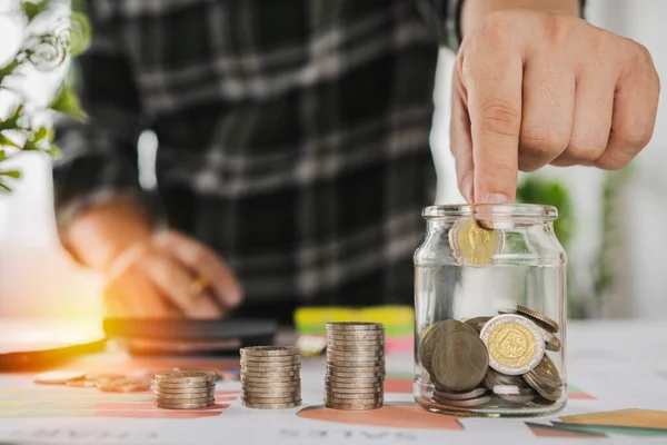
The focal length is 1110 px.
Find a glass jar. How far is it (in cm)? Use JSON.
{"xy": [489, 310], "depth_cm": 47.6}
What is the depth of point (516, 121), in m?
0.460
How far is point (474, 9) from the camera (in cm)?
56.2
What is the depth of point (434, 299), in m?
0.484
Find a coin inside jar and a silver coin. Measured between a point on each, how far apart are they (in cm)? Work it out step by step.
Coin inside jar: pixel (513, 344), depth ≈ 43.8 cm
Silver coin: pixel (186, 377), depth ≈ 43.8 cm
Offset across the image ≈ 12.9 cm
Depth offset = 43.8 - 43.8 = 0.0 cm
Straight-line distance = √(offset across the image² + depth offset²) = √(12.9² + 0.0²) = 12.9 cm
